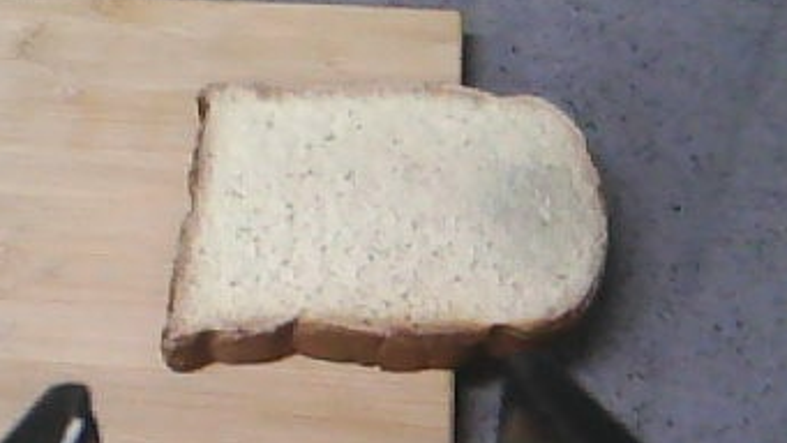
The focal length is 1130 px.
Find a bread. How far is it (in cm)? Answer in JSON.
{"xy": [388, 227], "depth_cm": 37.1}
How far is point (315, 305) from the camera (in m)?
0.35
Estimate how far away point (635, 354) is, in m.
0.37
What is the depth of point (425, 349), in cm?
34.6
